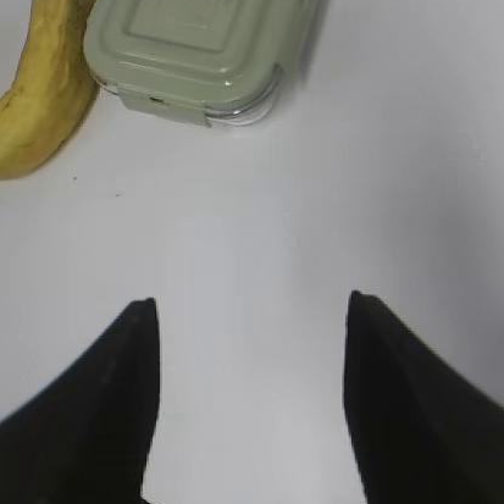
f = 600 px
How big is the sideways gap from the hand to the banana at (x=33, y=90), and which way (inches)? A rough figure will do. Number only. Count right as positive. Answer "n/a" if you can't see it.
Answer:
-4
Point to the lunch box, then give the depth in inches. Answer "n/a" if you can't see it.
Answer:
(x=198, y=23), 11 inches
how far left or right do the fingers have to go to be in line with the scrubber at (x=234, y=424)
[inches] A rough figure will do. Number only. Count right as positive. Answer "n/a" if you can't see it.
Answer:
n/a
